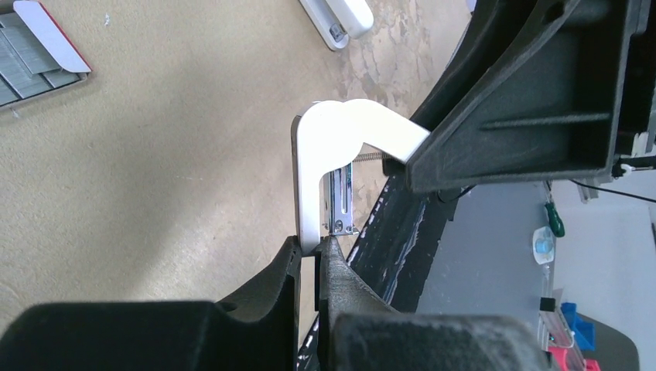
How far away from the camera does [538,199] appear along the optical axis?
0.761m

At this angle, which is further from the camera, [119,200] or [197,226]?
[197,226]

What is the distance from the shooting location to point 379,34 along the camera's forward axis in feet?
1.252

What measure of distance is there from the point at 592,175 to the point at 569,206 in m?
2.853

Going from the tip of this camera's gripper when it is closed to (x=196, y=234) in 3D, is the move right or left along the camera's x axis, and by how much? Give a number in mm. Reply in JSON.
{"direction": "left", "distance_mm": 76}

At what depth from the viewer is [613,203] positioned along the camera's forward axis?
7.690 feet

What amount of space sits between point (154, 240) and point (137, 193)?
0.028 metres

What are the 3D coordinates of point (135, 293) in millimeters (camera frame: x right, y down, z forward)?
(-105, 56, 176)

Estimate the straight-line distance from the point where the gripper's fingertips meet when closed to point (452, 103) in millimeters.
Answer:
93

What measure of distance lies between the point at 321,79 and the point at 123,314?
0.292 meters

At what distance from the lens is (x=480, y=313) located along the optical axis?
33mm

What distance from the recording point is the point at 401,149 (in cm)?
13.3

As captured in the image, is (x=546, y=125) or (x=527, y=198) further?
(x=527, y=198)

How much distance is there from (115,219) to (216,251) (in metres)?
0.060

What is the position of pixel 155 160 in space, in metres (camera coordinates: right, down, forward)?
(-0.103, -0.016, 0.192)

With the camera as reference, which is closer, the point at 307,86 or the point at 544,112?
the point at 544,112

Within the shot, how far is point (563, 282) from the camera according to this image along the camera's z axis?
7.083 feet

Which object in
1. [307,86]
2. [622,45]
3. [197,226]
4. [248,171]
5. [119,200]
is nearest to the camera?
[622,45]

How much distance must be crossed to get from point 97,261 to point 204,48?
147mm

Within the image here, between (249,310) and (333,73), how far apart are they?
280mm

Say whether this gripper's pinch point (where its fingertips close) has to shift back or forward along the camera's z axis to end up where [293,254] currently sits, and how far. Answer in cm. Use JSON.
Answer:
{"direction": "back", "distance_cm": 3.0}

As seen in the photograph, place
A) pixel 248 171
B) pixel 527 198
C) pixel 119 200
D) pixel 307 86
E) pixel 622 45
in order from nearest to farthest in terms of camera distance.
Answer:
pixel 622 45 → pixel 119 200 → pixel 248 171 → pixel 307 86 → pixel 527 198

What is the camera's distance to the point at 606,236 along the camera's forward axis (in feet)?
7.318

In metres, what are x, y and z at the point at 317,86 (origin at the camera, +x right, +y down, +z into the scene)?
(-0.014, -0.092, 0.298)

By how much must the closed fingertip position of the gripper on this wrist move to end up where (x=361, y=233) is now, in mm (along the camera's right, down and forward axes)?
(35, 17, 167)

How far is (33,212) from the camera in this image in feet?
0.495

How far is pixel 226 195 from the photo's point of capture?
0.724 feet
